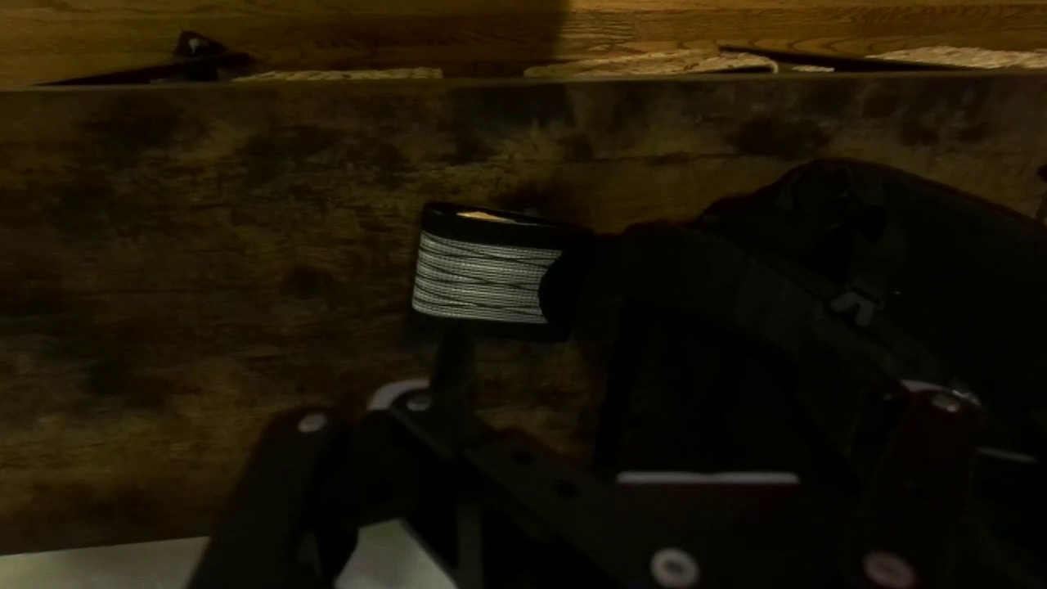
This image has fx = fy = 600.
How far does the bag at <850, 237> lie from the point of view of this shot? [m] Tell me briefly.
The range from the camera to the bag at <850, 237> is 0.333 m.
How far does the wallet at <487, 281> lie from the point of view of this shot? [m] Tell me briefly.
The range from the camera to the wallet at <487, 281> is 0.425 m.
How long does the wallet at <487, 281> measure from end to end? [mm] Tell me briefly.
The longest visible dimension of the wallet at <487, 281> is 117 mm.
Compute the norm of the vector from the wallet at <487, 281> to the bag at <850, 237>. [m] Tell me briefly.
The 3D distance between the wallet at <487, 281> and the bag at <850, 237> comes to 0.228 m.
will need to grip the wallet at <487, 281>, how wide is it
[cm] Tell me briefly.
For the wallet at <487, 281>, the width is 8.1 cm.
